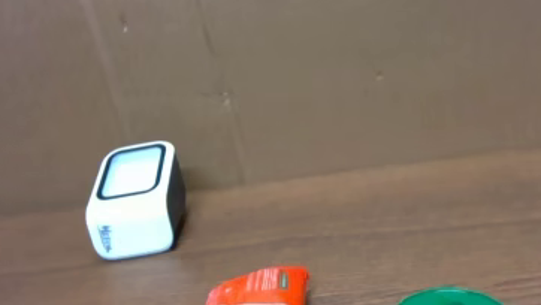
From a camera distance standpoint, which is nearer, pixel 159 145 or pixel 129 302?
pixel 129 302

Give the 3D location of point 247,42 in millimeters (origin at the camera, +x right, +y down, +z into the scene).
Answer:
(-26, -130, 594)

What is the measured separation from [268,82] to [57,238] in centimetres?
33.4

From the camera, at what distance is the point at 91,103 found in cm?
66.0

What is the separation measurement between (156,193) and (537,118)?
45.3cm

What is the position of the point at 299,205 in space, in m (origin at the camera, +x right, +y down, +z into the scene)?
(0.035, 0.063, 0.575)

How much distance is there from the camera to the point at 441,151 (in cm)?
60.2

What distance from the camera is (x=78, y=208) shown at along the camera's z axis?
714 millimetres

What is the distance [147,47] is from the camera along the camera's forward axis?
0.617m

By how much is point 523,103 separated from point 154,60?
1.481 feet

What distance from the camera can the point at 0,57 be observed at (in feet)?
2.156

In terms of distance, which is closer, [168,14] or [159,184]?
[159,184]

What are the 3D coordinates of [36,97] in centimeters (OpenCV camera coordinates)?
(-30.7, -7.1, 67.2)

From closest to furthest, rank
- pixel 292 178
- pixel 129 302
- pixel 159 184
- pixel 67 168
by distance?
pixel 129 302, pixel 159 184, pixel 292 178, pixel 67 168

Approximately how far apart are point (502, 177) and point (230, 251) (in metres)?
0.316

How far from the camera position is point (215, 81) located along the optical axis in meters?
0.620

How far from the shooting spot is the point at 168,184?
536 millimetres

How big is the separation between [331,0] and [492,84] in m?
0.213

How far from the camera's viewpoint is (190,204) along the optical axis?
0.647 m

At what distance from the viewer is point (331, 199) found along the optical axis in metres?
0.570

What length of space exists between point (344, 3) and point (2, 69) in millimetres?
447

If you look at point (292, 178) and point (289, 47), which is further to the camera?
point (292, 178)

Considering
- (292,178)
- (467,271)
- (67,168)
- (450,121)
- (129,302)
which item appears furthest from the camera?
(67,168)
